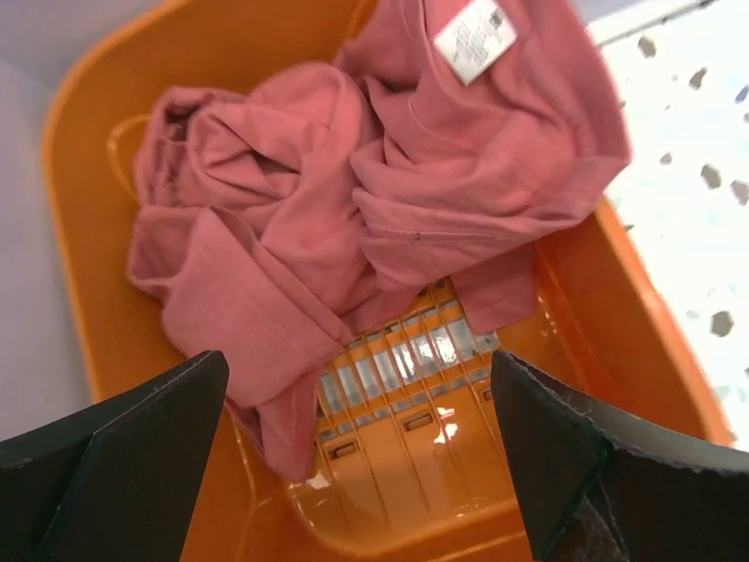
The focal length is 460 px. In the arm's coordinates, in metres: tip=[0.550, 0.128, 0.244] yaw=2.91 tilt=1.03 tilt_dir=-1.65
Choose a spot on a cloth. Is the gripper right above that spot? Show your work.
Cloth: at (485, 166)
Spot straight below the gripper: (433, 360)
Gap right in the picture: about 0.043 m
Gap up in the picture: about 0.082 m
Picture right, in the arm's axes = (cos(yaw), sin(yaw)) = (cos(2.91), sin(2.91)) = (-0.973, 0.230)
Picture up, in the arm's axes = (-sin(yaw), cos(yaw)) = (-0.230, -0.973)
Move = gap right * picture right + gap up * picture up = 0.043 * (-0.973, 0.230) + 0.082 * (-0.230, -0.973) = (-0.061, -0.070) m
Goal = tip + move = (0.550, 0.128) + (-0.061, -0.070) = (0.489, 0.058) m
Distance to move = sqrt((-0.061)^2 + (-0.070)^2) = 0.093 m
Lined up (within 0.02 m)? 0.093 >= 0.02, so no
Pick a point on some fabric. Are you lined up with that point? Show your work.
Fabric: at (308, 199)
Spot straight below the gripper: (433, 360)
Gap right in the picture: about -0.059 m
Gap up in the picture: about 0.093 m
Picture right, in the arm's axes = (cos(yaw), sin(yaw)) = (cos(2.91), sin(2.91)) = (-0.973, 0.230)
Picture up, in the arm's axes = (-sin(yaw), cos(yaw)) = (-0.230, -0.973)
Move = gap right * picture right + gap up * picture up = -0.059 * (-0.973, 0.230) + 0.093 * (-0.230, -0.973) = (0.036, -0.104) m
Goal = tip + move = (0.550, 0.128) + (0.036, -0.104) = (0.586, 0.024) m
Distance to move = sqrt(0.036^2 + (-0.104)^2) = 0.110 m
Lined up (within 0.02 m)? 0.110 >= 0.02, so no
